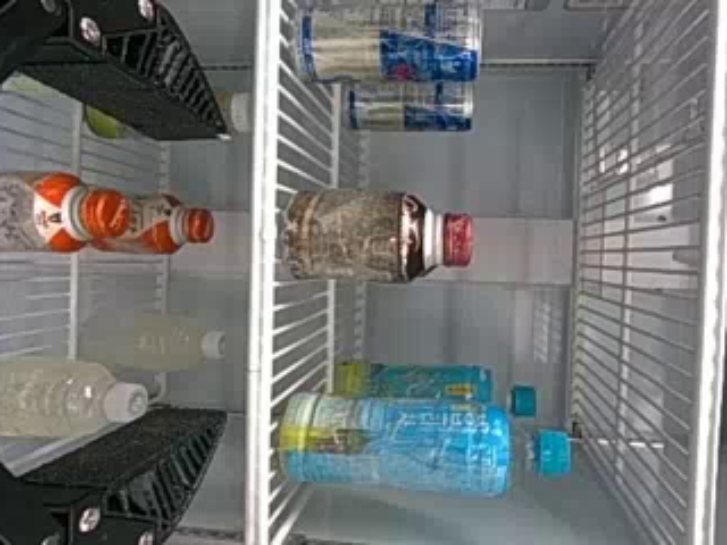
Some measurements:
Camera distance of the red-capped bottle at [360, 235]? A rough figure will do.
Estimated at 33 cm.
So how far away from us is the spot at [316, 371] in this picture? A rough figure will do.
The spot at [316, 371] sits about 49 cm away.
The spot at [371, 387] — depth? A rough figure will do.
The depth is 50 cm.
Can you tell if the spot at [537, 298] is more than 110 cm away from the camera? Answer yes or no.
No.
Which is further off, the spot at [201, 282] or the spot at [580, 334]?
The spot at [201, 282].
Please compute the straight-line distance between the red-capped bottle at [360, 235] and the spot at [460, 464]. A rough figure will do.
Estimated: 17 cm.
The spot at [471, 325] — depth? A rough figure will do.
Roughly 65 cm from the viewpoint.
